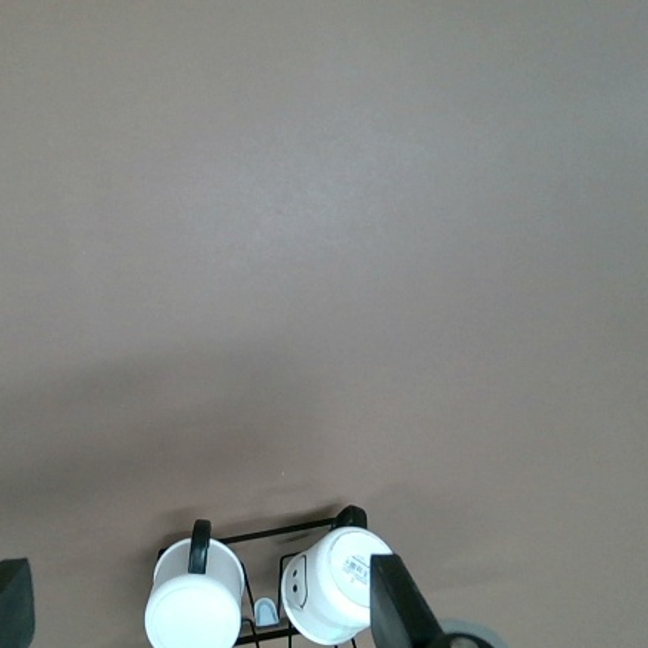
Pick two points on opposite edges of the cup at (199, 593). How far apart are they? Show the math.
True size ~ 8.2 cm
Edges: (153, 589), (242, 598)
Size in pixels = sqrt((242 - 153)**2 + (598 - 589)**2) = 89 px
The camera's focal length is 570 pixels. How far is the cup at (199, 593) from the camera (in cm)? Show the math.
Distance from the camera = focal length * true size / size in pixels = 570 * 8.2 / 89 = 52.5 cm
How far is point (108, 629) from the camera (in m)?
0.673
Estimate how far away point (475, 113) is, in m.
0.584
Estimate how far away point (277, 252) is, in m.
0.604
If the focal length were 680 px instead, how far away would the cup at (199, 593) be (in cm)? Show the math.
Distance from the camera = focal length * true size / size in pixels = 680 * 8.2 / 89 = 62.7 cm
